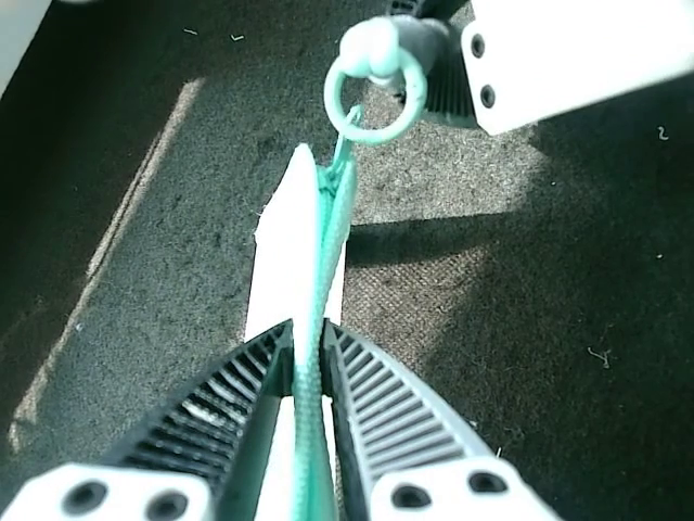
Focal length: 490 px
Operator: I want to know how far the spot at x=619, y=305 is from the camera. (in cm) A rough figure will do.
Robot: It's 16 centimetres away.
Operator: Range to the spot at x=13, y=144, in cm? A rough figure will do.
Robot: 29 centimetres or so.
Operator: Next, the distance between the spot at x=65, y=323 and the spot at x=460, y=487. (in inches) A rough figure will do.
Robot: The distance is about 10 inches.
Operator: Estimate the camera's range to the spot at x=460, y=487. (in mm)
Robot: Depth: 74 millimetres.
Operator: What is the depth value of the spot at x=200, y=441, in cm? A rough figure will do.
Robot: 9 centimetres.
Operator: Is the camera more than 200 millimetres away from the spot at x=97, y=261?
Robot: yep
